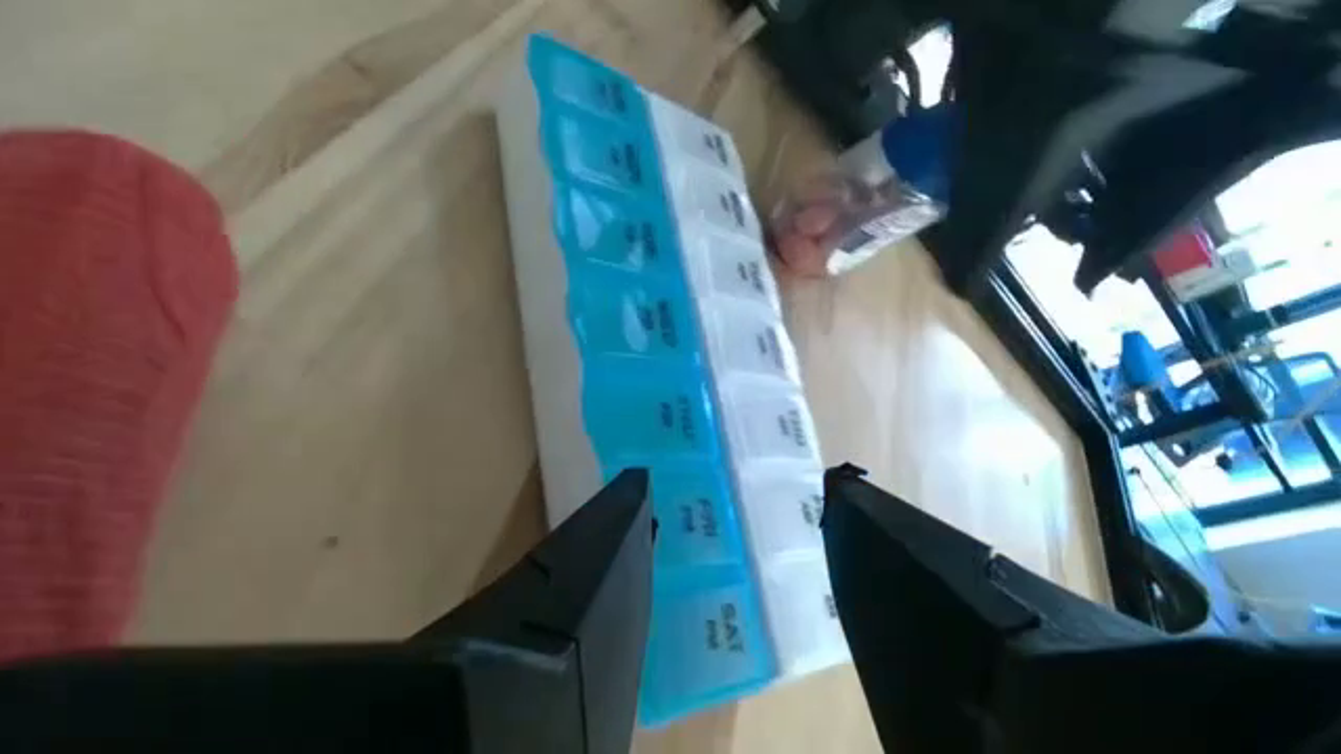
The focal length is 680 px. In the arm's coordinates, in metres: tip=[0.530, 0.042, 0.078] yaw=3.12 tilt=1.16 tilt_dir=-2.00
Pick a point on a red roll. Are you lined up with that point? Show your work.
Red roll: pixel (118, 271)
Where the gripper would land, going straight down: (502, 607)
Gap right in the image ~ -0.088 m
Gap up in the image ~ 0.017 m
Image right, in the arm's axes = (cos(yaw), sin(yaw)) = (cos(3.12), sin(3.12)) = (-1.000, 0.022)
Image up, in the arm's axes = (-sin(yaw), cos(yaw)) = (-0.022, -1.000)
Move = gap right * image right + gap up * image up = -0.088 * (-1.000, 0.022) + 0.017 * (-0.022, -1.000) = (0.088, -0.019) m
Target = tip + move = (0.530, 0.042) + (0.088, -0.019) = (0.618, 0.023) m
Length of the move = sqrt(0.088**2 + (-0.019)**2) = 0.090 m
Lined up (within 0.02 m)? 0.090 >= 0.02, so no
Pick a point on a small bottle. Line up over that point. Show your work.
Small bottle: pixel (876, 197)
Where the gripper would land, going straight down: (502, 607)
Gap right in the image ~ 0.106 m
Gap up in the image ~ 0.176 m
Image right, in the arm's axes = (cos(yaw), sin(yaw)) = (cos(3.12), sin(3.12)) = (-1.000, 0.022)
Image up, in the arm's axes = (-sin(yaw), cos(yaw)) = (-0.022, -1.000)
Move = gap right * image right + gap up * image up = 0.106 * (-1.000, 0.022) + 0.176 * (-0.022, -1.000) = (-0.110, -0.174) m
Target = tip + move = (0.530, 0.042) + (-0.110, -0.174) = (0.420, -0.132) m
Length of the move = sqrt((-0.110)**2 + (-0.174)**2) = 0.206 m
Lined up before moving (within 0.02 m)? 0.206 >= 0.02, so no
